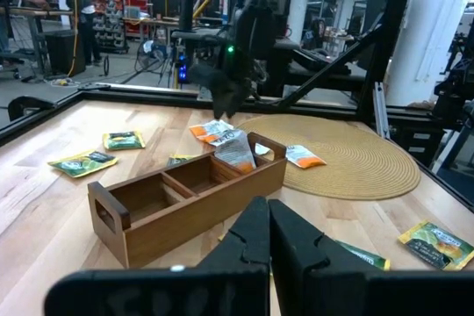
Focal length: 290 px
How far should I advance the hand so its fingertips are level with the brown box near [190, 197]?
Around 16.8 cm

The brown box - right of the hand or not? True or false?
False

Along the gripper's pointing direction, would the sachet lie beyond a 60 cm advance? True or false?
False

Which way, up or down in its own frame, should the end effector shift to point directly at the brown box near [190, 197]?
Down

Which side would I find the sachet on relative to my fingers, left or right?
Left

